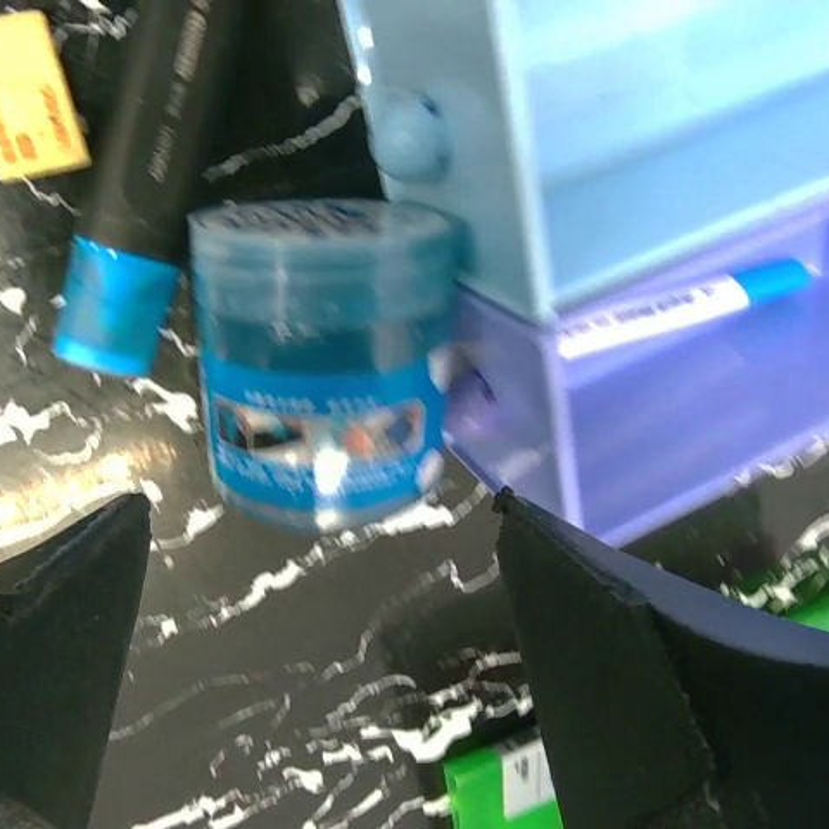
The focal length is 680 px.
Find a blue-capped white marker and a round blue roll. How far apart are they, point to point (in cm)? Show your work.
Blue-capped white marker: pixel (684, 304), depth ≈ 23.7 cm
Round blue roll: pixel (327, 370), depth ≈ 14.9 cm
Gap in the image plane ≈ 13.0 cm
Depth gap = 23.7 - 14.9 = 8.8 cm
Straight-line distance = √(gap in the image plane² + depth gap²) = √(13.0² + 8.8²) = 15.7 cm
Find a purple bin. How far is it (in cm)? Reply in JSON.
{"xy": [734, 415], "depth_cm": 21.2}
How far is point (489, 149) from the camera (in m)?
0.135
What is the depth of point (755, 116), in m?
0.216
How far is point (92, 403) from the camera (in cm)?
20.0
